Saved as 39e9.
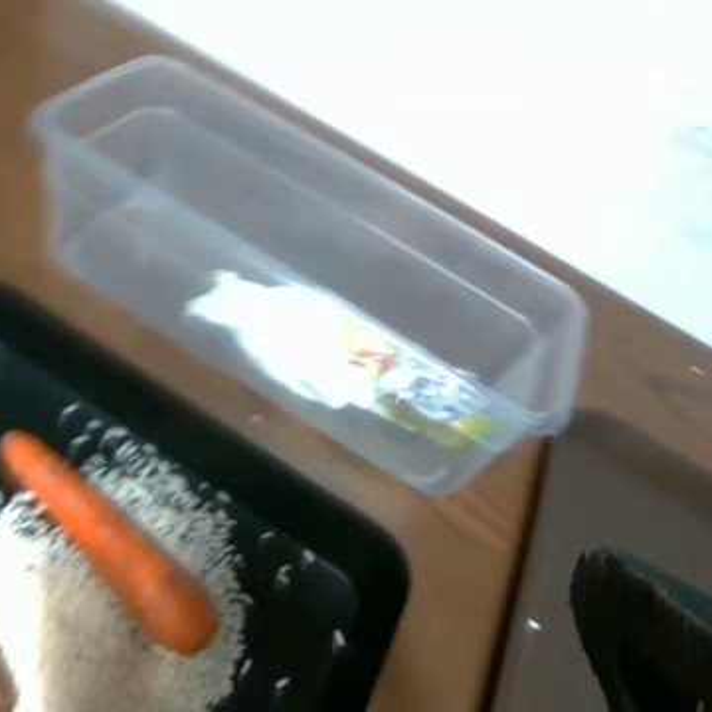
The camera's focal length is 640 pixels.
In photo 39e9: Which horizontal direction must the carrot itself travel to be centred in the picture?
right

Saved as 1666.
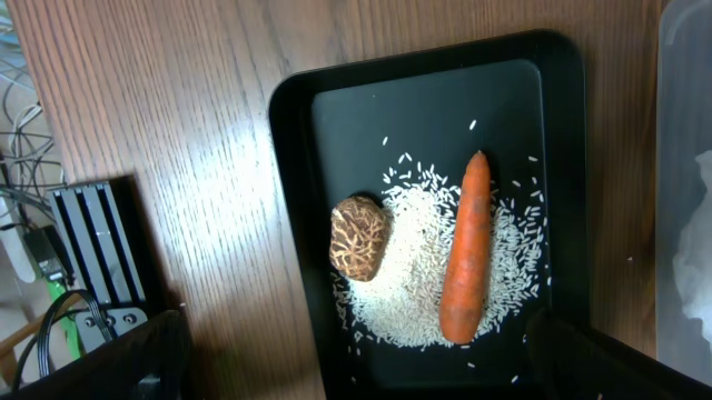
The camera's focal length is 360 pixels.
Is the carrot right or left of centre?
right

